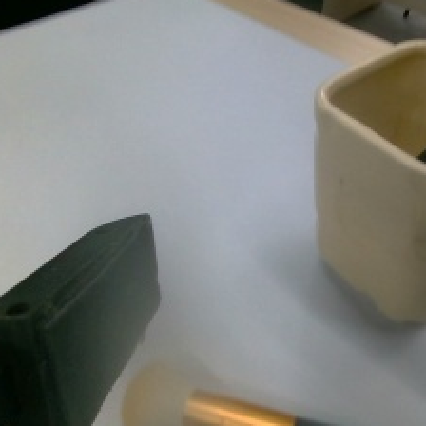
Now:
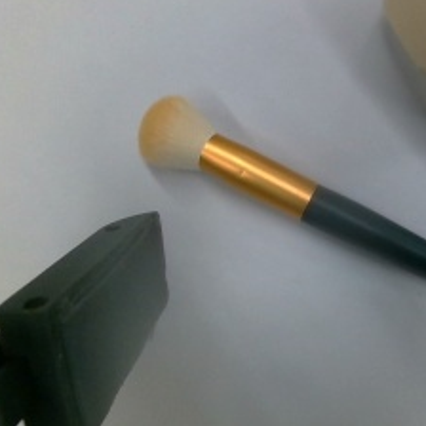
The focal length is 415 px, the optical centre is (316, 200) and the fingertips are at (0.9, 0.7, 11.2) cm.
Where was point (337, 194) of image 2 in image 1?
[316, 422]
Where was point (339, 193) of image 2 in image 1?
[317, 420]
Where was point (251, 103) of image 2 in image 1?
[225, 353]
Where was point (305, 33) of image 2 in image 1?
[262, 283]
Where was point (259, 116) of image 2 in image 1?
[232, 364]
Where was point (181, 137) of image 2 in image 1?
[165, 401]
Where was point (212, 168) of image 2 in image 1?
[195, 423]
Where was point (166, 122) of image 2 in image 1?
[150, 391]
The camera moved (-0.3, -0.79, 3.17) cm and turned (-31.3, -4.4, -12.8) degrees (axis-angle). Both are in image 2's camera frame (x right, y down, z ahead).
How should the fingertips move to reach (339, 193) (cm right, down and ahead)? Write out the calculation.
Same point in image 1: (317, 420)
Lens distortion: small, but the parallax is too slight for a reliable depth
Depth by eye ~ 16.7 cm
Right of the camera = (x - centre x) * depth / focal length = (339 - 316) * 16.7 / 415 = 0.9 cm
Down from the camera = (y - centre y) * depth / focal length = (193 - 200) * 16.7 / 415 = -0.3 cm
Offset = (right, down, depth) - fingertips = (0.9, -0.3, 16.7) - (0.9, 0.7, 11.2) = (0.0, -1.0, 5.5) cm
Between the fingers? no
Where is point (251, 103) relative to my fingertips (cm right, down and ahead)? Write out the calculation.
Same point in image 1: (225, 353)
Lens distortion: small
Corrected for the turn = (225, 353) rotated by (31.3, 4.4, 12.8) degrees = (256, 101)
Disparity in x = 256 - 251 = 5 px, too small to triangulate
Depth by eye ~ 18.6 cm
Right of the camera = (x - centre x) * depth / focal length = (251 - 316) * 18.6 / 415 = -2.9 cm
Down from the camera = (y - centre y) * depth / focal length = (103 - 200) * 18.6 / 415 = -4.3 cm
Offset = (right, down, depth) - fingertips = (-2.9, -4.3, 18.6) - (0.9, 0.7, 11.2) = (-3.8, -5.0, 7.4) cm
Between the fingers? no
